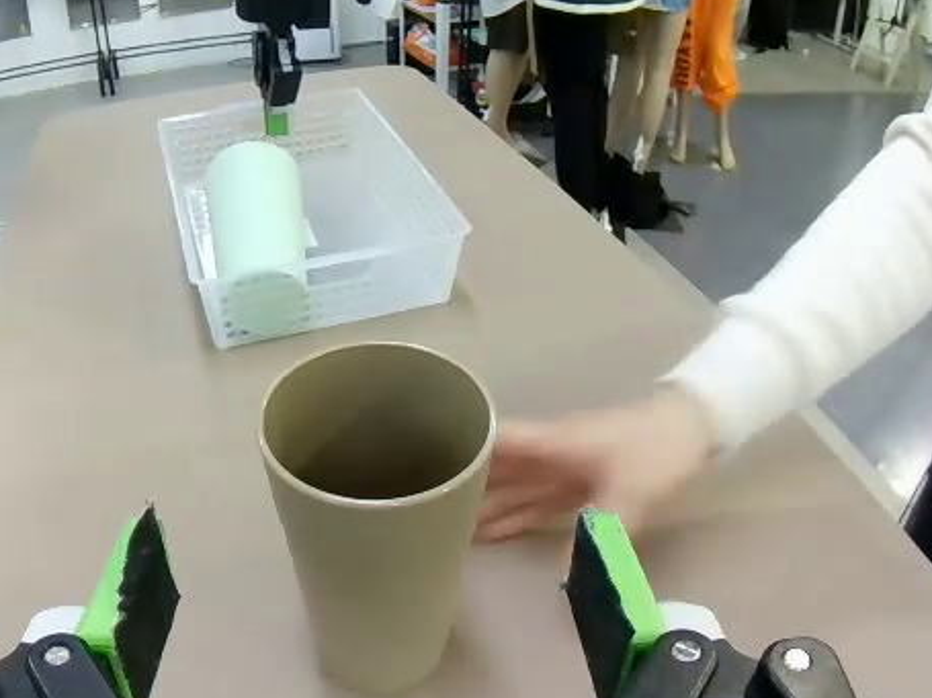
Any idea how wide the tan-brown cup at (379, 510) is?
~7.3 cm
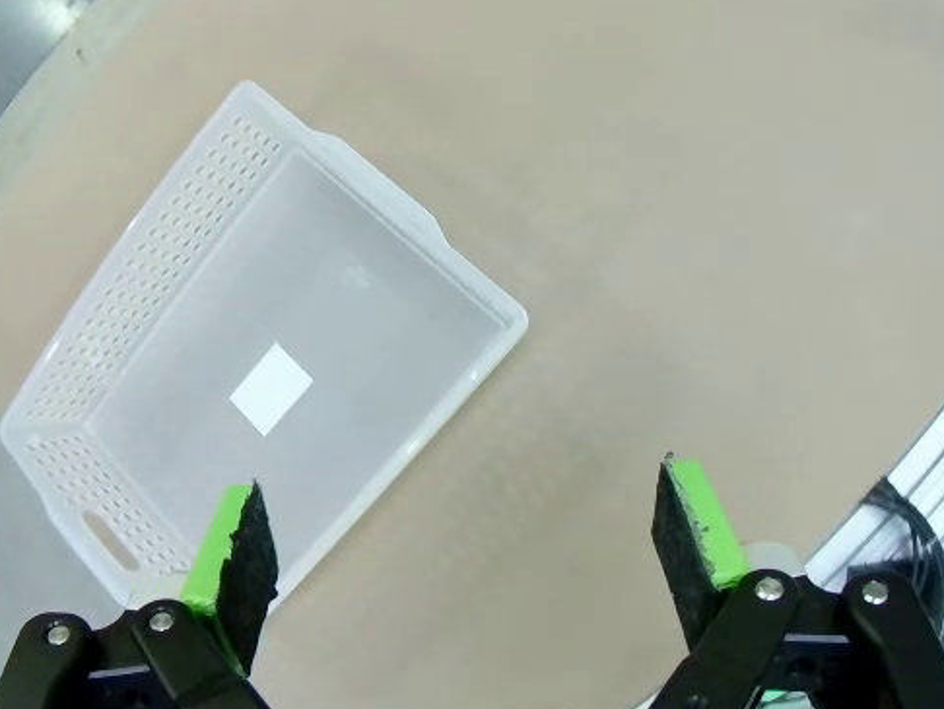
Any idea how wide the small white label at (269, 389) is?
~3.6 cm
